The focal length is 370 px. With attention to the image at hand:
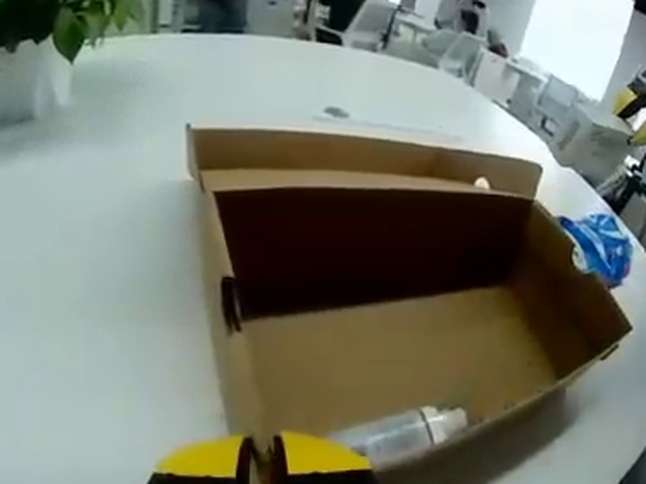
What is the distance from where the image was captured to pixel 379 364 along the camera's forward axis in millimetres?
234

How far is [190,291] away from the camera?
0.793 feet

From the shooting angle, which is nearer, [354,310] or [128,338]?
[128,338]

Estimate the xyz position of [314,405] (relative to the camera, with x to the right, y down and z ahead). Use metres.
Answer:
(-0.003, 0.096, 0.201)

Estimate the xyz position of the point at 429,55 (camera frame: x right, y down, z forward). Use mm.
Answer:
(985, -1624, 2806)

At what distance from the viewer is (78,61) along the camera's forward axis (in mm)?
599

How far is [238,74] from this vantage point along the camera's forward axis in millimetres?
616

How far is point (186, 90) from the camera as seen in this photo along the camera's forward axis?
20.33 inches

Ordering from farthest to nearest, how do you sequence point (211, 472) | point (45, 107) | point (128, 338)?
point (45, 107) > point (128, 338) > point (211, 472)

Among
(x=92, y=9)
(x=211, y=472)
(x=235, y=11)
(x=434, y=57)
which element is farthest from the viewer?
(x=434, y=57)

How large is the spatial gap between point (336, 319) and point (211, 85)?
474 mm

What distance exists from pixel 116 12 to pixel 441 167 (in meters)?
0.51

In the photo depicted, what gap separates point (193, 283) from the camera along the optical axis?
248 mm

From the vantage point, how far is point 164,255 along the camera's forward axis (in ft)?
0.85

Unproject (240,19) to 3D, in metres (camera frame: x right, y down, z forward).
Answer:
(-0.548, -1.702, 2.341)

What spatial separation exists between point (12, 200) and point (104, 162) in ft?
0.36

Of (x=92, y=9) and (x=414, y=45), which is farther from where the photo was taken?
(x=414, y=45)

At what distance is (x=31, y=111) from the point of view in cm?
37.7

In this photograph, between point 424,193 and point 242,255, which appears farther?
point 424,193

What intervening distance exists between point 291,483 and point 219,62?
74.8 centimetres

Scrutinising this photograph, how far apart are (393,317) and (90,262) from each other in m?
0.24

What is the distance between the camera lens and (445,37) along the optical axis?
103.82 inches

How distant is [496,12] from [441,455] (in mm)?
5578
